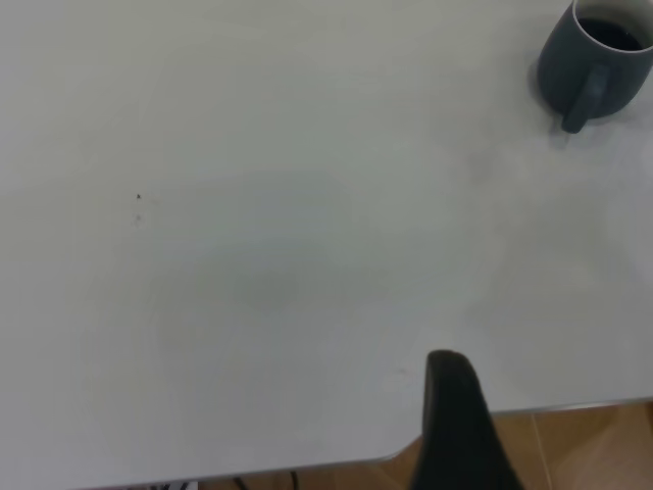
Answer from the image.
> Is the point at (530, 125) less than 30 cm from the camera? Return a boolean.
false
